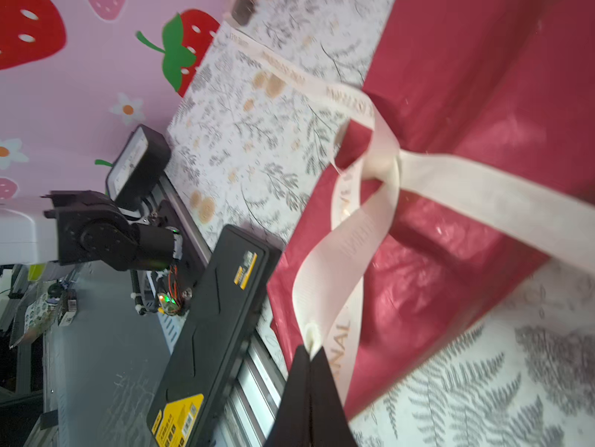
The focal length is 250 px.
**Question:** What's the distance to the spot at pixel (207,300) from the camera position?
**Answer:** 12.1 inches

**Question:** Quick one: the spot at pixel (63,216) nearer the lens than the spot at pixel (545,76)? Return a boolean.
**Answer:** false

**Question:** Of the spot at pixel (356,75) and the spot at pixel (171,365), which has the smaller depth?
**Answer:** the spot at pixel (356,75)

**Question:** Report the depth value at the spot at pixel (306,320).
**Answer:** 3.9 inches

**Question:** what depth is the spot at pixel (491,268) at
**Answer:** 5.0 inches

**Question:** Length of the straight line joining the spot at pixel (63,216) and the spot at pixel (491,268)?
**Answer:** 14.9 inches

